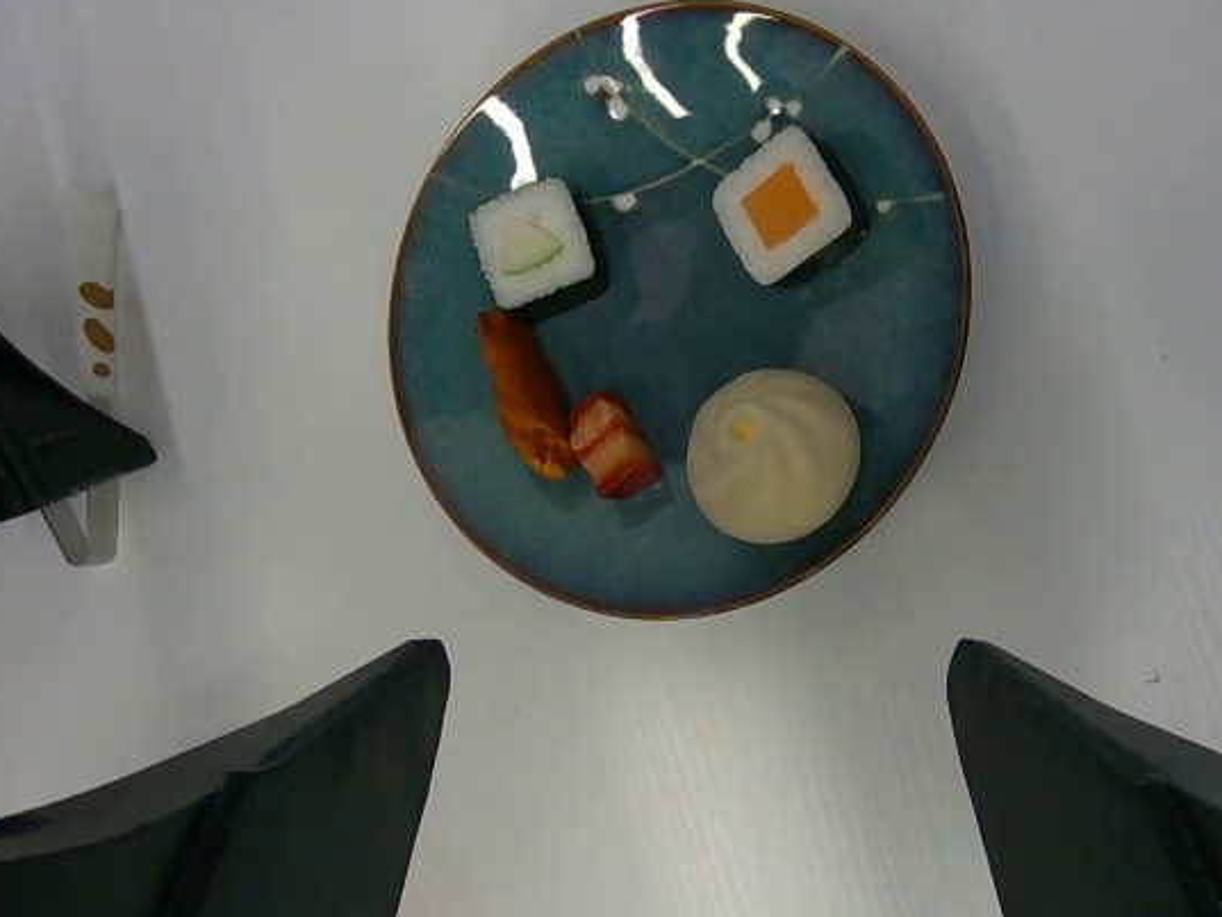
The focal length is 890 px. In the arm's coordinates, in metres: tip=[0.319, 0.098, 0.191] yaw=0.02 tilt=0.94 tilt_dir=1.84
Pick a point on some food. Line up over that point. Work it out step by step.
Food: pixel (774, 435)
Going straight down, the gripper lands at: (863, 614)
Gap right in the picture ≈ -0.019 m
Gap up in the picture ≈ 0.057 m
Picture right, in the arm's axes = (cos(yaw), sin(yaw)) = (cos(0.02), sin(0.02)) = (1.000, 0.020)
Picture up, in the arm's axes = (-sin(yaw), cos(yaw)) = (-0.020, 1.000)
Move = gap right × picture right + gap up × picture up = -0.019 × (1.000, 0.020) + 0.057 × (-0.020, 1.000) = (-0.020, 0.057) m
Target = tip + move = (0.319, 0.098) + (-0.020, 0.057) = (0.299, 0.155) m
Distance to move = √((-0.020)² + 0.057²) = 0.060 m
Lined up already (within 0.02 m)? 0.060 ≥ 0.02, so no
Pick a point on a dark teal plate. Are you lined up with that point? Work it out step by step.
Dark teal plate: pixel (699, 71)
Going straight down, the gripper lands at: (863, 614)
Gap right in the picture ≈ -0.050 m
Gap up in the picture ≈ 0.192 m
Picture right, in the arm's axes = (cos(yaw), sin(yaw)) = (cos(0.02), sin(0.02)) = (1.000, 0.020)
Picture up, in the arm's axes = (-sin(yaw), cos(yaw)) = (-0.020, 1.000)
Move = gap right × picture right + gap up × picture up = -0.050 × (1.000, 0.020) + 0.192 × (-0.020, 1.000) = (-0.054, 0.191) m
Target = tip + move = (0.319, 0.098) + (-0.054, 0.191) = (0.265, 0.289) m
Distance to move = √((-0.054)² + 0.191²) = 0.198 m
Lined up (within 0.02 m)? 0.198 ≥ 0.02, so no
